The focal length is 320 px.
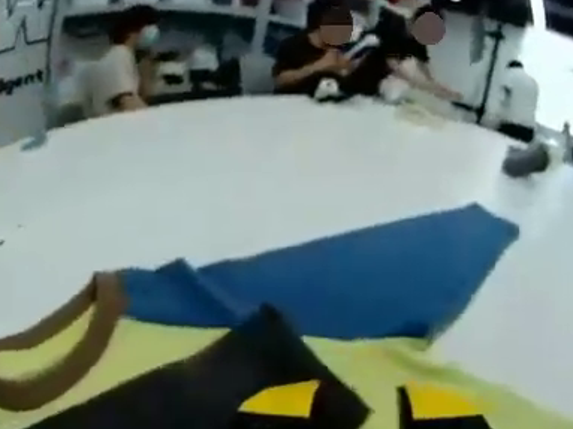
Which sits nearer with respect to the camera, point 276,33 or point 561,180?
point 561,180

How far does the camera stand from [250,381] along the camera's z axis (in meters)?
0.15

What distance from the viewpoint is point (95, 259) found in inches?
9.21

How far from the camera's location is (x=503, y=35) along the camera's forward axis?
141.4 centimetres

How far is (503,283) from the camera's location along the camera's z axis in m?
0.24

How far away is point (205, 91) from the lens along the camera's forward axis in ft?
6.80

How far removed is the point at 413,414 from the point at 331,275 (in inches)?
6.35

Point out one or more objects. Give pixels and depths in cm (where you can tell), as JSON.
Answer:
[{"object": "brown collar", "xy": [47, 352]}, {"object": "white table", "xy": [247, 174], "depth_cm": 41.5}]

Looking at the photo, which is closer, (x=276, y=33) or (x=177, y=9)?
(x=177, y=9)

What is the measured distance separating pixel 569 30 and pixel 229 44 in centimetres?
493.0

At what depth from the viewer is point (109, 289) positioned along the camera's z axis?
0.19 meters

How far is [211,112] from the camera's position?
2.586 feet

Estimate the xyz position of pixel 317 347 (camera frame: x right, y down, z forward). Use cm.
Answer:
(1.6, 7.7, 17.2)

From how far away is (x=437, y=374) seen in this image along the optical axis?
0.15m

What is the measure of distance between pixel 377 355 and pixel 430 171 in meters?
0.44

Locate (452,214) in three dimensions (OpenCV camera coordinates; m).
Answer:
(0.207, -0.003, 0.362)

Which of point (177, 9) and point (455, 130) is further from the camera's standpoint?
point (177, 9)

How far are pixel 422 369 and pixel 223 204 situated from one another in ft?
0.82
